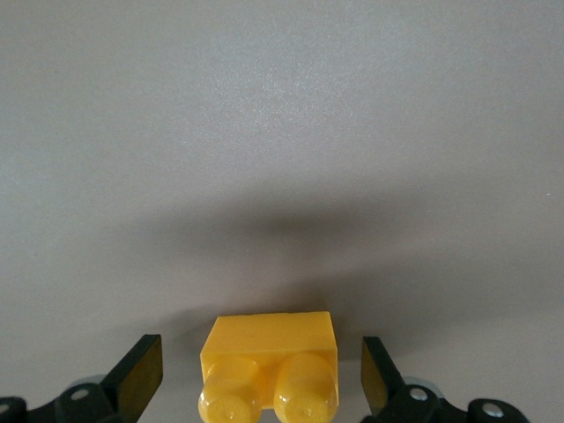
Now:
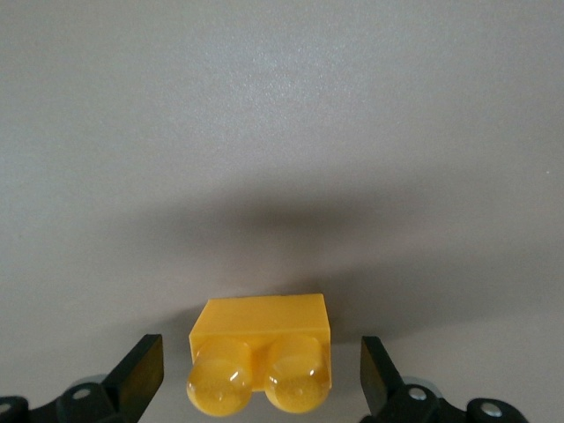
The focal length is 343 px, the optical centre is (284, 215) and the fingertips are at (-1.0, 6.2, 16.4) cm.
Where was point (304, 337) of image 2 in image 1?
[312, 356]
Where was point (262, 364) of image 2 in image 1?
[270, 381]
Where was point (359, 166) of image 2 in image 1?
[362, 174]
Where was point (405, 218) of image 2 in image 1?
[408, 225]
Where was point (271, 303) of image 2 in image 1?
[279, 321]
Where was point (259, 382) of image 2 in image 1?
[268, 399]
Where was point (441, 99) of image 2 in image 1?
[441, 105]
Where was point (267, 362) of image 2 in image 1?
[275, 379]
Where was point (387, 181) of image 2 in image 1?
[389, 188]
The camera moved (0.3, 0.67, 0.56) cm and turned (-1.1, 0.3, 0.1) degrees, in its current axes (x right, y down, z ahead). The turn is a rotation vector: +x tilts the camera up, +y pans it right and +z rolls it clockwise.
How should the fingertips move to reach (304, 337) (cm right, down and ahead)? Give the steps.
In image 1: (312, 356)
Lens distortion: small
With the camera's turn undone = (312, 356) rotated by (1.1, -0.3, -0.1) degrees = (310, 348)
Disparity in y = 348 - 337 = 11 px
Pixels from centre = 348 - 215 = 133 px
Depth = (focal length * move down - pixels from centre * move ahead) / disparity = (343 * 0.67 - 133 * 0.56) / 11 = (229.81 - 74.48) / 11 = 155.33 / 11 = 14.1 cm
Right of the camera = (x - centre x) * depth / focal length = (304 - 284) * 14.1 / 343 = 0.8 cm
Down from the camera = (y - centre y) * depth / focal length = (337 - 215) * 14.1 / 343 = 5.0 cm
From the fingertips = (right, down, depth) - fingertips = (0.8, 5.0, 14.1) - (-1.0, 6.2, 16.4) = (1.8, -1.2, -2.3) cm
Between the fingers? maybe
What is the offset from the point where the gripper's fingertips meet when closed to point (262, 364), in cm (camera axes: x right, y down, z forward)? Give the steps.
In image 1: (270, 381)
Lens distortion: small
With the camera's turn undone = (270, 381) rotated by (1.1, -0.3, -0.1) degrees = (269, 373)
Disparity in y = 373 - 364 = 9 px, too small to triangulate
Depth: about 14.7 cm
Right of the camera = (x - centre x) * depth / focal length = (262 - 284) * 14.7 / 343 = -0.9 cm
Down from the camera = (y - centre y) * depth / focal length = (364 - 215) * 14.7 / 343 = 6.4 cm
From the fingertips = (right, down, depth) - fingertips = (-0.9, 6.4, 14.7) - (-1.0, 6.2, 16.4) = (0.1, 0.2, -1.7) cm
Between the fingers? yes
